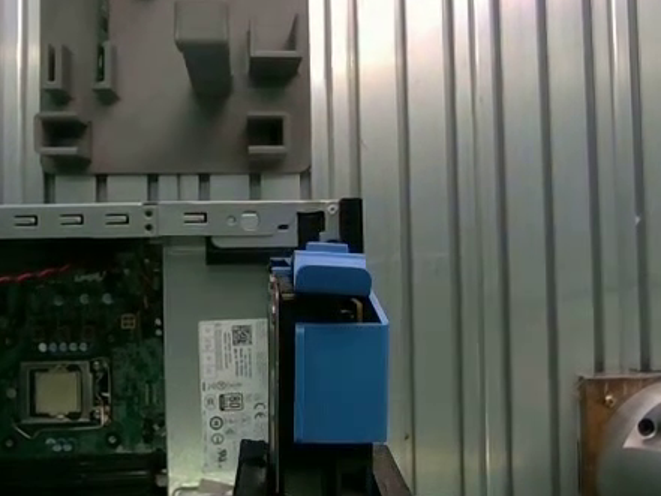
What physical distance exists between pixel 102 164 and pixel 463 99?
291 millimetres

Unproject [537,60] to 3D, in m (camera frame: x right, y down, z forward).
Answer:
(0.169, -0.154, 0.493)

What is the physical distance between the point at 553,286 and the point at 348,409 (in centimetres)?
41.3

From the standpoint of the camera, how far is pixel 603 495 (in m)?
0.485

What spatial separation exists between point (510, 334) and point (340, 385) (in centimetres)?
39.7

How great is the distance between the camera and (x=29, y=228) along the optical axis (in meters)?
0.274

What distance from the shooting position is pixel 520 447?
49.6 cm

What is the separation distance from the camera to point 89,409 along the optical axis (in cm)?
42.6

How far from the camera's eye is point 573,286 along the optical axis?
49.9cm

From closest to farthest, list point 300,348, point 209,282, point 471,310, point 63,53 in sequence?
point 300,348, point 209,282, point 63,53, point 471,310

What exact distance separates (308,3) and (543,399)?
369 millimetres

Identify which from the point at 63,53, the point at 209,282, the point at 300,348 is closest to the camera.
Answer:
the point at 300,348

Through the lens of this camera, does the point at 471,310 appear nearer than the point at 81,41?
No

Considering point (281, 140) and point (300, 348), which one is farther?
point (281, 140)

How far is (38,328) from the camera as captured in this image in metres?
0.414

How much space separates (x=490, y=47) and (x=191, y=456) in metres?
0.385

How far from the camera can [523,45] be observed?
491 millimetres

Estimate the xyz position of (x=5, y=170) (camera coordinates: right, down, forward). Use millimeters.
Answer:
(-249, -59, 431)

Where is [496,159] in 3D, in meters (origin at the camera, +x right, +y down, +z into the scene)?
(0.134, -0.072, 0.489)

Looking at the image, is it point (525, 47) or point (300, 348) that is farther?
point (525, 47)

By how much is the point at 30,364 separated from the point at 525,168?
41.1 centimetres

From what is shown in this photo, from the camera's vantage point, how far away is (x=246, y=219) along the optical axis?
0.291 metres

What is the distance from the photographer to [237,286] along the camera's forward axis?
304 mm
